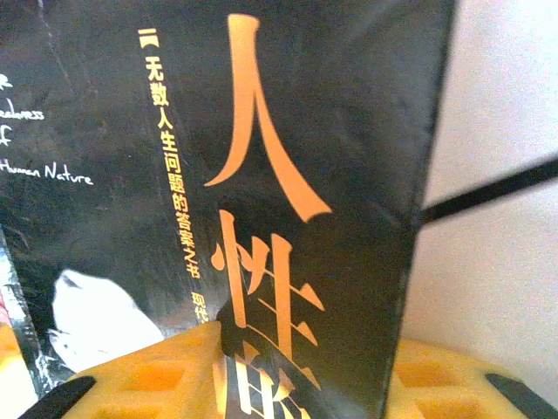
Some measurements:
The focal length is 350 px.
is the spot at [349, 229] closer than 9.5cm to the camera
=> yes
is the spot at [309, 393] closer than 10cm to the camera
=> yes
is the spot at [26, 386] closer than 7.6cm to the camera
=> no
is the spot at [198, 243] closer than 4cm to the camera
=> no
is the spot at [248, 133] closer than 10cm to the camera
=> yes
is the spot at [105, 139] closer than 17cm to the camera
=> yes
